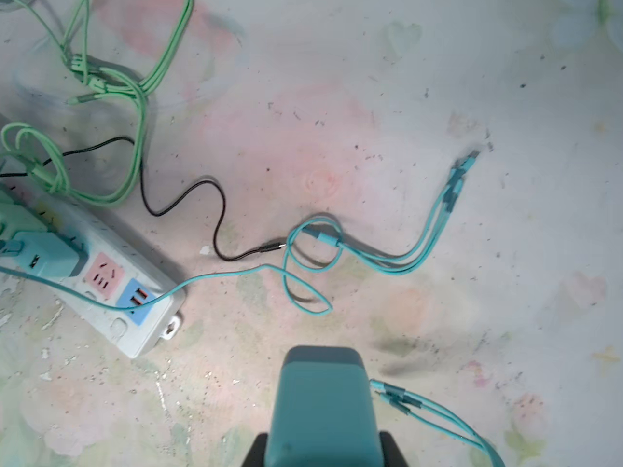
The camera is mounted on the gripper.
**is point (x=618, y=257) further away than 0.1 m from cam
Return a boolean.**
True

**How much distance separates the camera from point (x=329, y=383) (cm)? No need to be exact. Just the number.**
8

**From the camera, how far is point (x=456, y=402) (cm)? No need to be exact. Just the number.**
32

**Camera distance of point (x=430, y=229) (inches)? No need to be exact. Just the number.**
13

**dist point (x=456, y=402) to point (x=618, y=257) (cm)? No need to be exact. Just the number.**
21

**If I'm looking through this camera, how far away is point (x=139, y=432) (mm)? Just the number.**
355

